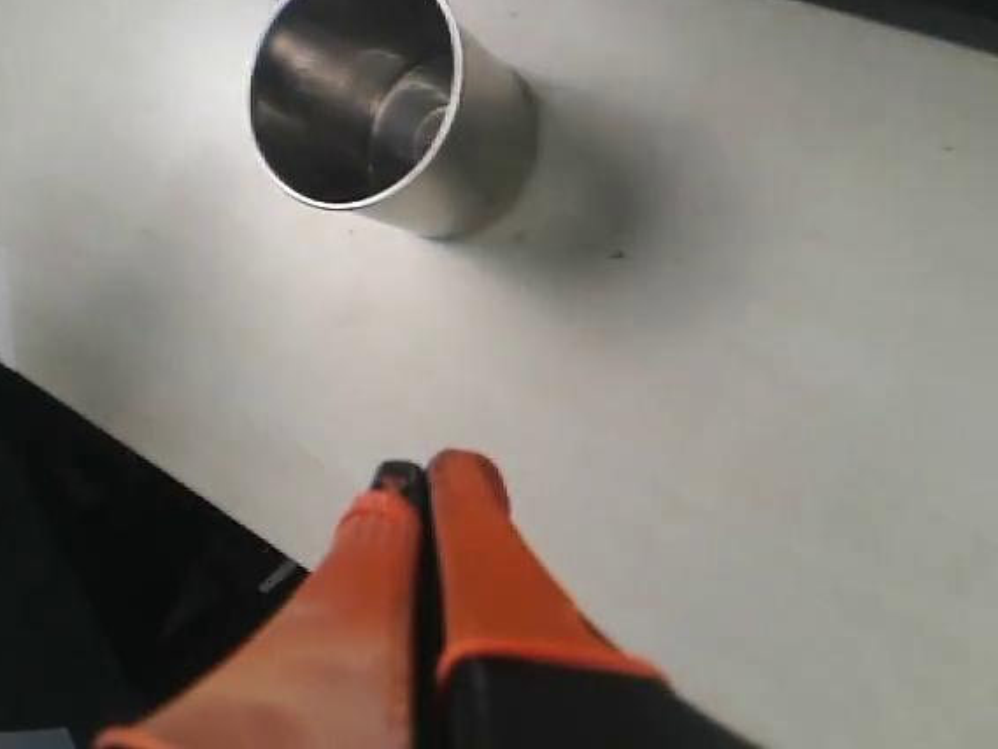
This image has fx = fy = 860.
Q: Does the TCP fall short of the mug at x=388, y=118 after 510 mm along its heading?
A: no
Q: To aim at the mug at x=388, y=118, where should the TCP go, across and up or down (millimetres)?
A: 16 mm to the left and 12 mm up
